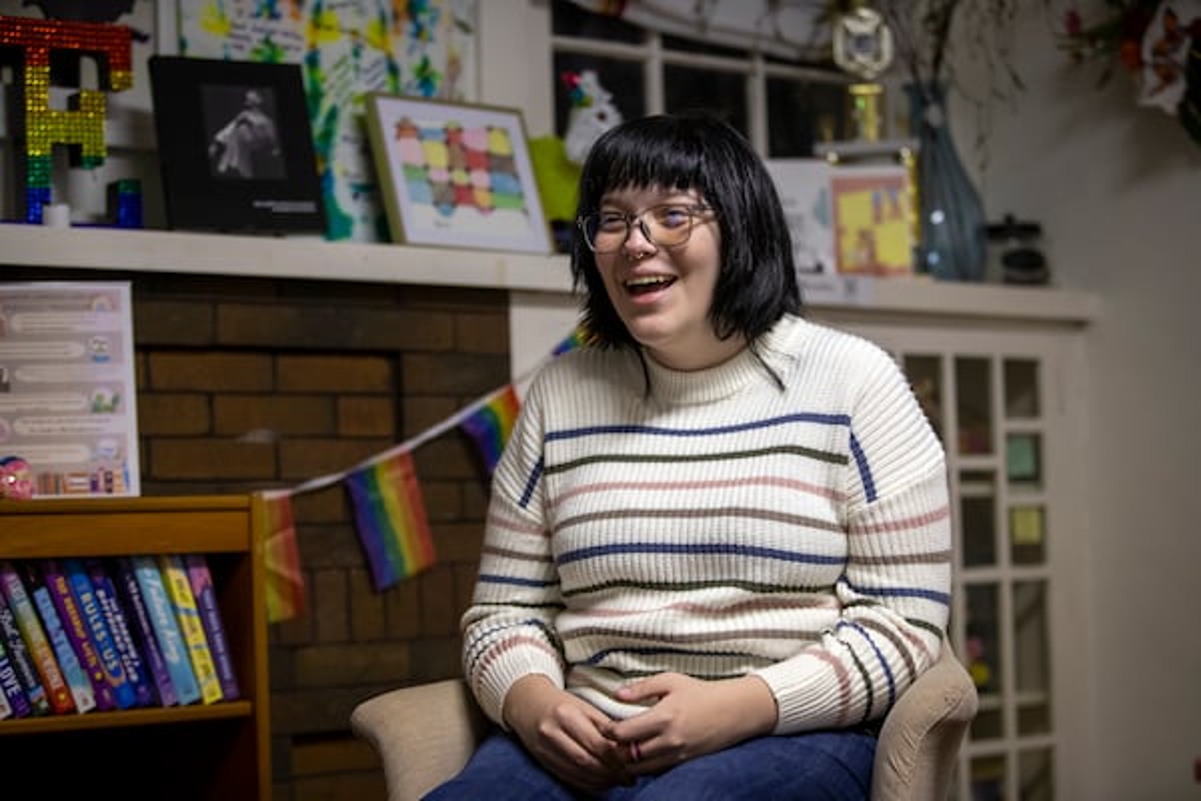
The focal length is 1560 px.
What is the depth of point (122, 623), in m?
2.158
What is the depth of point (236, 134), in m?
2.609
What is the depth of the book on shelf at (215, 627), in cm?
221.9
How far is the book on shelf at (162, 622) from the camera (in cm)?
217.9
